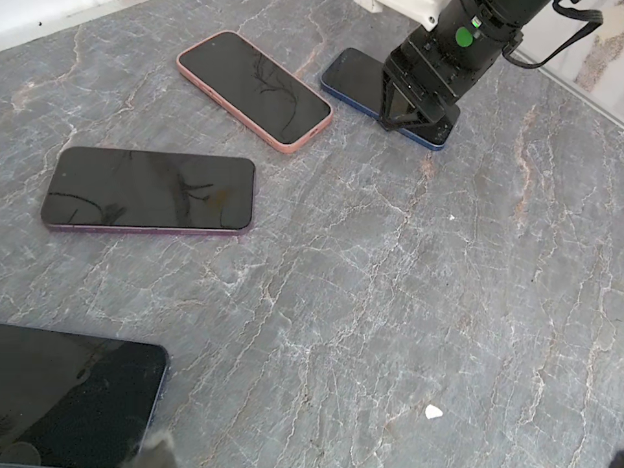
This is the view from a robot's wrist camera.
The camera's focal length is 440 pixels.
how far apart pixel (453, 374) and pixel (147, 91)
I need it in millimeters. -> 362 mm
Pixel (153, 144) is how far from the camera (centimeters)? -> 40.5 cm
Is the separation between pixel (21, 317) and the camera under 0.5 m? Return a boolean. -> true
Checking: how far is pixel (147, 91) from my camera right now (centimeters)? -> 43.6 cm
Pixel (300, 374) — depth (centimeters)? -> 31.1 cm
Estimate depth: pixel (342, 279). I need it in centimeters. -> 35.0 cm
